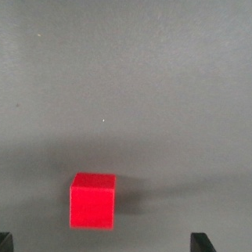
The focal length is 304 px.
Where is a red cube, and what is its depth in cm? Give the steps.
Location: (91, 200)
Endpoints: (91, 229), (93, 172)
Apparent span = sqrt((93 - 91)^2 + (229 - 172)^2) = 57 px
Real span: about 4.8 cm
Distance from the camera = focal length * real span / apparent span = 304 * 4.8 / 57 = 25.6 cm
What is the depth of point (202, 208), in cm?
27.7
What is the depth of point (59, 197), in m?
0.276
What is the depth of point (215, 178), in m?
0.271
